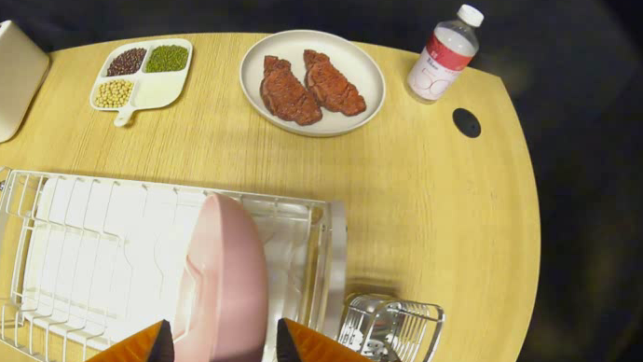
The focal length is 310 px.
In this image, the depth of point (294, 297) is roughly 30.0cm.
The direct distance between point (235, 40) and point (413, 20) works out to 31.2cm.
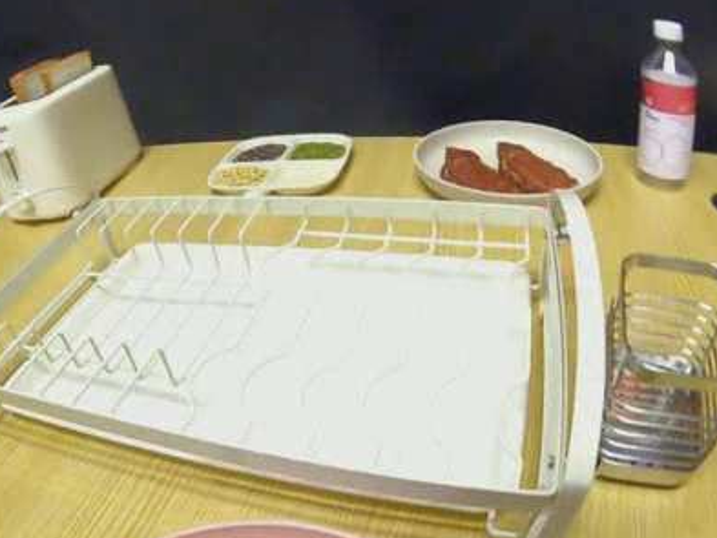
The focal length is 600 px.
In this image, the depth of point (623, 403) is roughly 27.3cm.
The direct distance between point (322, 168) and point (493, 124) works out to 21.3cm.
